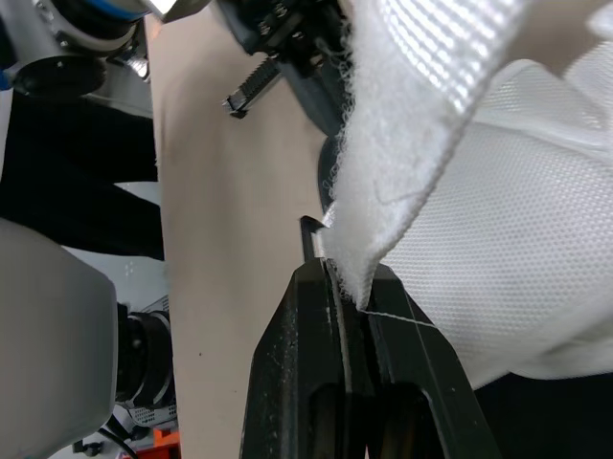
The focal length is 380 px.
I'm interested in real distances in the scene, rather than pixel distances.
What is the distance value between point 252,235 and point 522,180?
170mm

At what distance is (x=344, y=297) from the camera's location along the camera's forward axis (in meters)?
0.069

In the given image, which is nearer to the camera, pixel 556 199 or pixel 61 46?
pixel 556 199

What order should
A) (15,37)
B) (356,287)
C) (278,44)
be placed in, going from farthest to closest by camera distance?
(15,37)
(278,44)
(356,287)

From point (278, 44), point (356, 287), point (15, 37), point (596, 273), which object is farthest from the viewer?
point (15, 37)

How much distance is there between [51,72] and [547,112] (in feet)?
1.008

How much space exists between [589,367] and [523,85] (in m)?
0.098

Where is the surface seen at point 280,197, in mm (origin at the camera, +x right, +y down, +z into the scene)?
(-17, -22, 245)

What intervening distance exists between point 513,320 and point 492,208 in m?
0.038

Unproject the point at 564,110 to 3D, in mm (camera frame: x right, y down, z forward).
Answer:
(88, -41, 124)

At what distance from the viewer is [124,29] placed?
258 mm

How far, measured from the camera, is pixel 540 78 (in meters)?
0.132

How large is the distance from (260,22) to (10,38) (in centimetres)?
19.9

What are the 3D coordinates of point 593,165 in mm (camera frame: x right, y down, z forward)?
(87, -20, 110)

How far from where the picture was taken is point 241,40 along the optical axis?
16.2 centimetres

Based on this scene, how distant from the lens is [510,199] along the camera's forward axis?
4.85 inches

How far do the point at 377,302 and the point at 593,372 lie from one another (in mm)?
86

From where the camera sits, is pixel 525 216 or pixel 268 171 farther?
pixel 268 171

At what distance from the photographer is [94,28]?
9.67 inches

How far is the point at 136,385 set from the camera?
0.322 metres

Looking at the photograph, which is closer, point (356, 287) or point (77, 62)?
point (356, 287)

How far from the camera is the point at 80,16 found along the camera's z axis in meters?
0.237

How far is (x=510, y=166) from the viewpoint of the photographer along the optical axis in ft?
0.418
